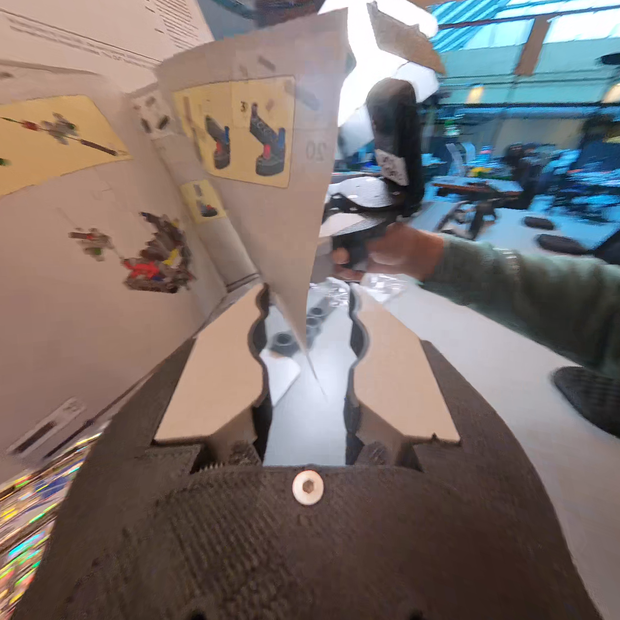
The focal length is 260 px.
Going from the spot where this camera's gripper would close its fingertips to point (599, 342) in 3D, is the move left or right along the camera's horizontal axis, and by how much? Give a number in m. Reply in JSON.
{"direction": "right", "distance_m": 0.319}

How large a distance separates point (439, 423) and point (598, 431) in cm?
48.1

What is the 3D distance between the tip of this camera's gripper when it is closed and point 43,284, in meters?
0.160

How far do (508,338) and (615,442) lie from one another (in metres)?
0.219

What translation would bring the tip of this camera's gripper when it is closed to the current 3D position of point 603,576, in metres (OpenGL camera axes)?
(0.260, -0.250, -0.077)

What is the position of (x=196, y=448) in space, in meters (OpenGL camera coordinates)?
(-0.027, -0.032, -0.061)

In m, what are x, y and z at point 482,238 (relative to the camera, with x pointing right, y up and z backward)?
(0.632, 0.262, -0.954)

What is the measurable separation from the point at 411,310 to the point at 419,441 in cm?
58.2

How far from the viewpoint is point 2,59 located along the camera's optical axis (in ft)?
0.523

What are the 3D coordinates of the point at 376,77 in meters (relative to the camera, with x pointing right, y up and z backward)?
(0.126, 0.445, -0.498)

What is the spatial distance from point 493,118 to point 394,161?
6.774m

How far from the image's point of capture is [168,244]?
0.217m

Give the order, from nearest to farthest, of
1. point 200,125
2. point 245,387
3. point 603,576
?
point 245,387 < point 200,125 < point 603,576

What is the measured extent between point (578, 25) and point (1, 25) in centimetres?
694.4

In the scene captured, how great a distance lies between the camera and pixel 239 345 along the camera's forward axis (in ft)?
0.296

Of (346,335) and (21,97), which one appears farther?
(346,335)

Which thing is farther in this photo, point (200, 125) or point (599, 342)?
point (599, 342)

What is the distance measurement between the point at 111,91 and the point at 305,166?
0.211 meters

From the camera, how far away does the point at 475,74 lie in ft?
15.421

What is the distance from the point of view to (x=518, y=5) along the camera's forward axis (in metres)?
4.031

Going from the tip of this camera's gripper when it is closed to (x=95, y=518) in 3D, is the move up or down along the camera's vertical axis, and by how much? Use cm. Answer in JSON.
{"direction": "down", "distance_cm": 5.4}

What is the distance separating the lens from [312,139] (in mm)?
100

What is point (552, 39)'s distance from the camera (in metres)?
4.055

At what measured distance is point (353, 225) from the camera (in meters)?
0.229

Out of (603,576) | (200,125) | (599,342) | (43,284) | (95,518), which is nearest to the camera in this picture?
(95,518)

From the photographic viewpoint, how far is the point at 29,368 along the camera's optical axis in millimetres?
149

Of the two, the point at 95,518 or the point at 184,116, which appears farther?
the point at 184,116
